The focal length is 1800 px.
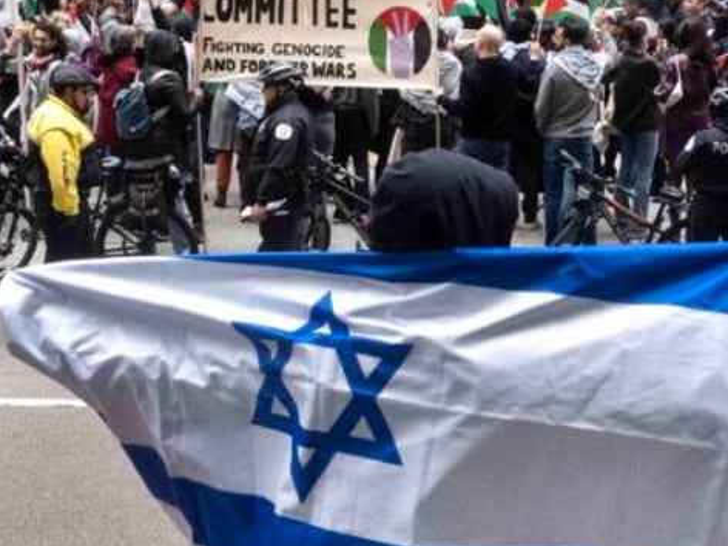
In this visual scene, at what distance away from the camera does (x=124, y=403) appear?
351cm

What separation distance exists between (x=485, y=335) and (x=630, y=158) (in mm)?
11679

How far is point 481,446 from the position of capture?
3254 mm

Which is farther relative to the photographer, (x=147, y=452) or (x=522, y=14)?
(x=522, y=14)

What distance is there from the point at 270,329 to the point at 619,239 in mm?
10319

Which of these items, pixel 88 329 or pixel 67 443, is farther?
pixel 67 443

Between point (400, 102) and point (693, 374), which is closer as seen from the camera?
point (693, 374)

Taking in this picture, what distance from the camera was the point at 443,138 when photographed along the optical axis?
1580 centimetres

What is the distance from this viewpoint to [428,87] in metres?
12.4

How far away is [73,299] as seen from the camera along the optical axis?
142 inches

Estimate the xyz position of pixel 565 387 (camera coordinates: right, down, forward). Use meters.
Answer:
(0.36, 0.21, 3.26)

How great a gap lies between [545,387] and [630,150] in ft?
38.3

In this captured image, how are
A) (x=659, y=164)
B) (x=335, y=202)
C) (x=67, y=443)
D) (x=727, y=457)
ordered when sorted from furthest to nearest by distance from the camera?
1. (x=659, y=164)
2. (x=335, y=202)
3. (x=67, y=443)
4. (x=727, y=457)

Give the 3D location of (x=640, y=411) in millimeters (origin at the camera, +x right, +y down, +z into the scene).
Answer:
(496, 247, 3243)

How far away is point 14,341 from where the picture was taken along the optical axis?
3588 millimetres

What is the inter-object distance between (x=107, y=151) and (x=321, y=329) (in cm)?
1116

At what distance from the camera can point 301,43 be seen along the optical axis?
41.0ft

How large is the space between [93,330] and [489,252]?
2.73 ft

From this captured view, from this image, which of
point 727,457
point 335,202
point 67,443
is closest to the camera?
point 727,457

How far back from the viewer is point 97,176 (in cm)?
1120

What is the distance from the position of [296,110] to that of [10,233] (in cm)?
271

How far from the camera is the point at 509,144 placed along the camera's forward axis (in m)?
14.9

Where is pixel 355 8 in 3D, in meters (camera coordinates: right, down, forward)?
(-0.06, -1.84, 12.48)
